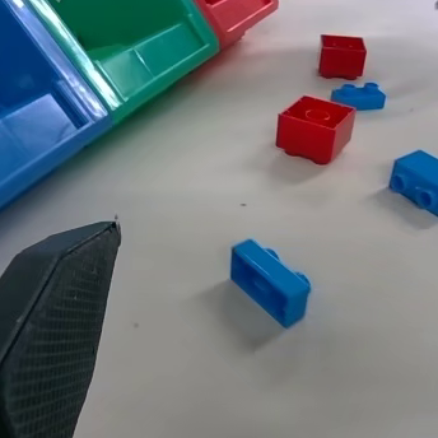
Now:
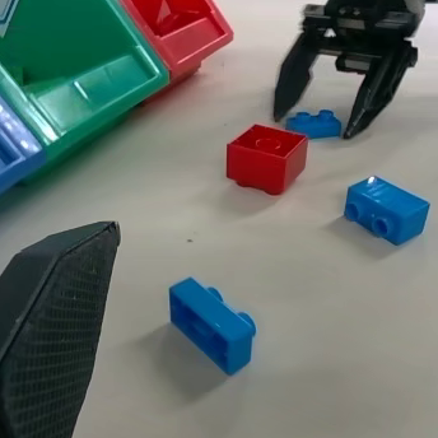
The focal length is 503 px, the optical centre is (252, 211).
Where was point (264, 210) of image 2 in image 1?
[313, 178]
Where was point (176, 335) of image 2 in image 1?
[236, 291]
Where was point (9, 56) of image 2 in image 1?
[65, 20]
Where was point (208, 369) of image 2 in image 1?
[266, 322]
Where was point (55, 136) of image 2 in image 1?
[119, 102]
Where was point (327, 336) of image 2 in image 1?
[375, 298]
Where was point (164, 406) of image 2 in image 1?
[229, 352]
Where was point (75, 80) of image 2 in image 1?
[134, 48]
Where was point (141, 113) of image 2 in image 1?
[191, 80]
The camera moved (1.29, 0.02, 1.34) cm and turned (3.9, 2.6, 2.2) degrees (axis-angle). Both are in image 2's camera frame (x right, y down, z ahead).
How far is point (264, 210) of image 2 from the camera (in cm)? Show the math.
Match in image 1: (313, 178)
Lens distortion: small
Without the rotation = (313, 178) rotated by (-3.9, -2.6, -2.2) degrees = (289, 210)
Disparity in x = 289 - 264 = 25 px
Pixels from centre = 289 - 252 = 37 px
Depth = (focal length * move right - pixels from centre * move ahead) / disparity = (503 * 1.29 - 37 * 1.34) / 25 = (648.87 - 49.58) / 25 = 599.29 / 25 = 24.0 cm
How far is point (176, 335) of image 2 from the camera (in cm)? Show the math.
Match in image 1: (236, 291)
Lens distortion: small
Without the rotation = (236, 291) rotated by (-3.9, -2.6, -2.2) degrees = (217, 328)
Disparity in x = 217 - 176 = 41 px
Pixels from centre = 217 - 252 = -35 px
Depth = (focal length * move right - pixels from centre * move ahead) / disparity = (503 * 1.29 - (-35) * 1.34) / 41 = (648.87 - (-46.9)) / 41 = 695.77 / 41 = 17.0 cm
